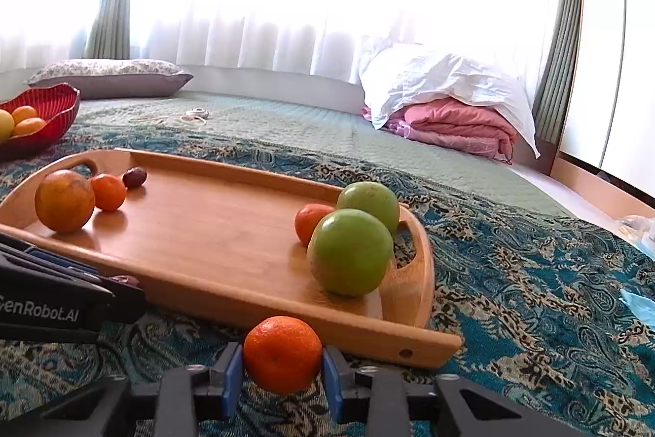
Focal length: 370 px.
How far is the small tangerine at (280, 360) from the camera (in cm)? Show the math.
True size ≈ 3.1 cm
Edge pixels: (277, 395), (286, 316)
Size in the image = √((286 - 277)² + (395 - 316)²) = 80 px
Distance from the camera = focal length × true size / size in the image = 370 × 3.1 / 80 = 14.3 cm
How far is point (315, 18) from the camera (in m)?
1.398
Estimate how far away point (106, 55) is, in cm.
142.6
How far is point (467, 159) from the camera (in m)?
1.074
